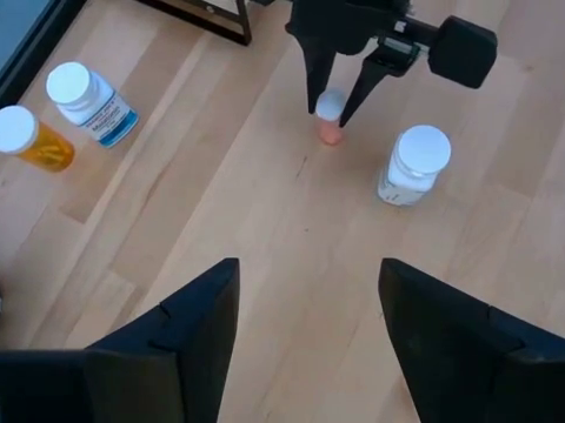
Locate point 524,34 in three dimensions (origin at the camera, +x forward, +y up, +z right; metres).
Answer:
(0.395, 0.182, 0.249)

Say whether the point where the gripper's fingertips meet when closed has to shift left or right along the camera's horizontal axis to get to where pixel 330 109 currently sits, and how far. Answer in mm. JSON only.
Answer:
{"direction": "right", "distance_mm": 32}

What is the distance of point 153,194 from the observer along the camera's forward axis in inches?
15.00

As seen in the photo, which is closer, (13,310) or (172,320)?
(172,320)

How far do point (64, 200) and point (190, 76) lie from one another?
0.184m

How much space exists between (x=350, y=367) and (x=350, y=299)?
0.059 metres

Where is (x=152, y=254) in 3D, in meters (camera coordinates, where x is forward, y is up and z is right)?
(0.367, -0.042, -0.127)

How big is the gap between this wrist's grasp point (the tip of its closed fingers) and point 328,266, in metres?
0.250

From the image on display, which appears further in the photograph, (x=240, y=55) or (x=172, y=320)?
(x=240, y=55)

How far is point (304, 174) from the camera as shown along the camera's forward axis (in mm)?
376

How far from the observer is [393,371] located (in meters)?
0.332

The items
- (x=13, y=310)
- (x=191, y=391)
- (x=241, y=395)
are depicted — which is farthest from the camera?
(x=13, y=310)

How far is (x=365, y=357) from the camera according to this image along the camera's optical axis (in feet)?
1.103

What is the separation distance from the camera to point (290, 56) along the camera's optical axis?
0.405 m

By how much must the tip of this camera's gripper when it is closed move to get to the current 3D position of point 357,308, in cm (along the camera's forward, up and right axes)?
(23.6, -6.8, 6.0)

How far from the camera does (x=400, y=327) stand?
91 mm

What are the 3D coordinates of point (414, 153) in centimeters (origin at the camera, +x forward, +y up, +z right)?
(28.8, 4.4, 9.9)

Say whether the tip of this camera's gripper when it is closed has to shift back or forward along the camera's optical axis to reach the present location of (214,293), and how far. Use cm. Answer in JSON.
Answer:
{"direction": "back", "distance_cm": 2.8}

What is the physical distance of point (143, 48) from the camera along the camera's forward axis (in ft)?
1.370

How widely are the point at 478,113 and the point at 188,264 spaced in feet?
1.052

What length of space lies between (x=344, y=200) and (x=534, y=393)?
32.1 cm

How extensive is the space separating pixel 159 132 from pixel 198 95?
56 mm

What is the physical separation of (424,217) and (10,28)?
5.781 ft

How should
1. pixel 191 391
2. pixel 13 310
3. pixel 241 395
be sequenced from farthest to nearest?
pixel 13 310 > pixel 241 395 > pixel 191 391

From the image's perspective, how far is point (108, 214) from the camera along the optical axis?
0.379 metres

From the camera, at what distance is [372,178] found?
372 millimetres

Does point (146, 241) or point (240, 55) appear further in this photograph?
point (240, 55)
